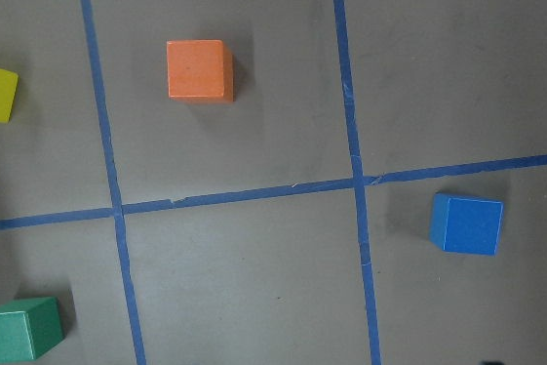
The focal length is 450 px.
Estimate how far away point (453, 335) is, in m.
0.468
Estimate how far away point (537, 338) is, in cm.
46.6
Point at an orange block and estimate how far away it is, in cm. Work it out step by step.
Position in the image: (200, 73)
Endpoints: (168, 71), (232, 71)
Apparent size = 232 - 168 = 64 px
True size ≈ 5.7 cm
Depth = focal length × true size / apparent size = 450 × 5.7 / 64 = 40.1 cm
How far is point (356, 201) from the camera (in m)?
0.453
